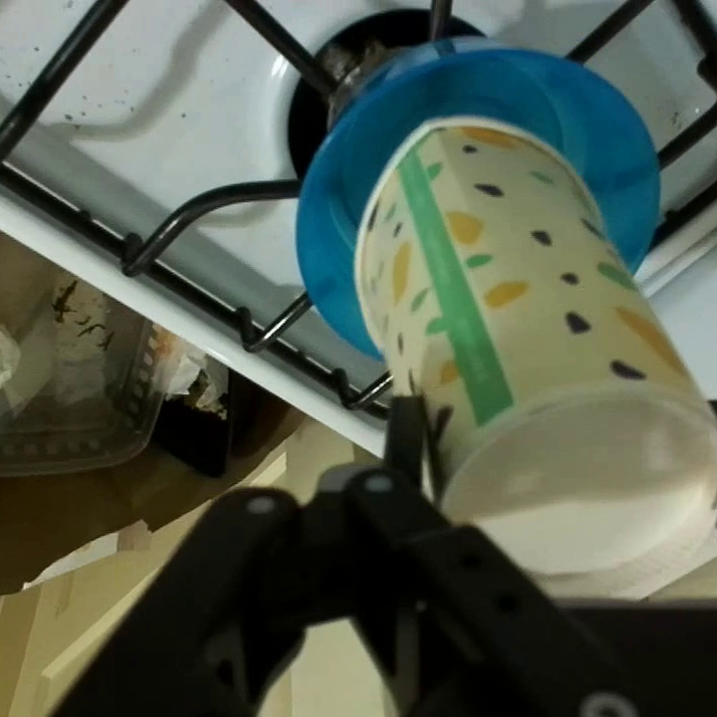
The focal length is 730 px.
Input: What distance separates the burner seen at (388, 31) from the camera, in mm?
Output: 286 mm.
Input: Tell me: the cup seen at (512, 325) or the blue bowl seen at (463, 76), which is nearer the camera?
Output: The cup.
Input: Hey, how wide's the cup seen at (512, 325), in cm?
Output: 5.7 cm.
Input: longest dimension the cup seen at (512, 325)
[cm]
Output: 13.2 cm.
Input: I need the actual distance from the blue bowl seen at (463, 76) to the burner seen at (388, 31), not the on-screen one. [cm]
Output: 9.0 cm.
